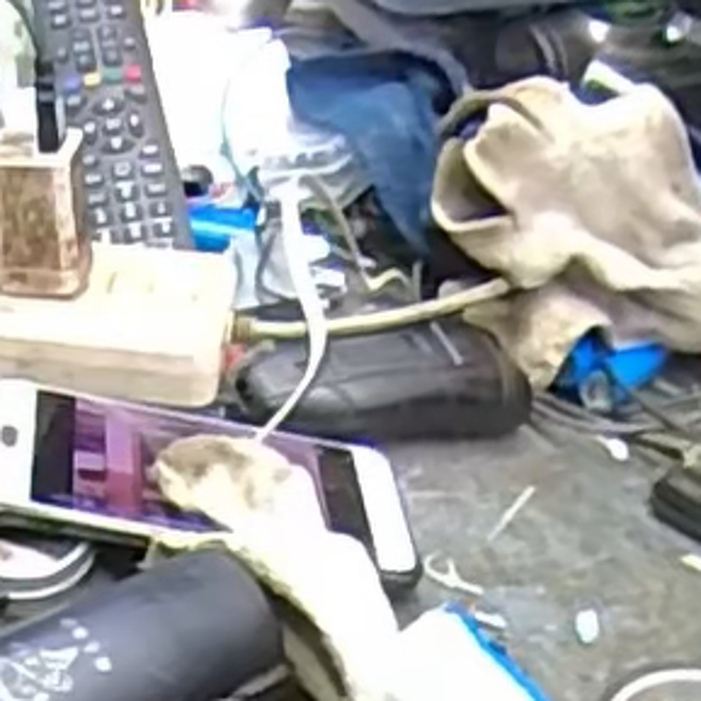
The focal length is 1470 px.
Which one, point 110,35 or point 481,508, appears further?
point 110,35

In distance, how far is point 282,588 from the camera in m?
0.44

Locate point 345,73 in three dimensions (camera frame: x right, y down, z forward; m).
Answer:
(-0.003, -0.134, 0.718)

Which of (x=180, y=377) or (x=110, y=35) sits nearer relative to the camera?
(x=180, y=377)

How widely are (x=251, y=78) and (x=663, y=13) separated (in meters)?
0.21

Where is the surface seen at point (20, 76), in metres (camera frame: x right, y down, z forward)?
(-0.156, -0.130, 0.688)

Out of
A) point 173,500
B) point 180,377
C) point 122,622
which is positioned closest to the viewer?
point 122,622

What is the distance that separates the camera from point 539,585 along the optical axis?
0.55 metres

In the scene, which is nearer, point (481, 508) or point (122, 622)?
point (122, 622)

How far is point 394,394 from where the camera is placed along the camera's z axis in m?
0.58

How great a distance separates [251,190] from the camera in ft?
2.23

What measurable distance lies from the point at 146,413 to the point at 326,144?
0.17 m

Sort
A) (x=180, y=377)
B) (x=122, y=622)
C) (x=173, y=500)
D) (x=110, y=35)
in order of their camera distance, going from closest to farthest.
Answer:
(x=122, y=622)
(x=173, y=500)
(x=180, y=377)
(x=110, y=35)

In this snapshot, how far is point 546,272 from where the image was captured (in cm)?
61.4

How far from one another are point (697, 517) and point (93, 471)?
23.0 centimetres

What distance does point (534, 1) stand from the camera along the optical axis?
0.73 meters

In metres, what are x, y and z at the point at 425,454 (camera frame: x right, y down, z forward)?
(0.030, 0.042, 0.604)

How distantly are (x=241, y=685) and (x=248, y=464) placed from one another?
0.08m

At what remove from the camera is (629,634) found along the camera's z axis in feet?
1.74

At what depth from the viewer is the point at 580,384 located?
2.067 feet

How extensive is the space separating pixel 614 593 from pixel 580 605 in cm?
1.6

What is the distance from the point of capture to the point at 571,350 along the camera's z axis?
0.61m

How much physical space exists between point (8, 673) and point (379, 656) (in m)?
0.12
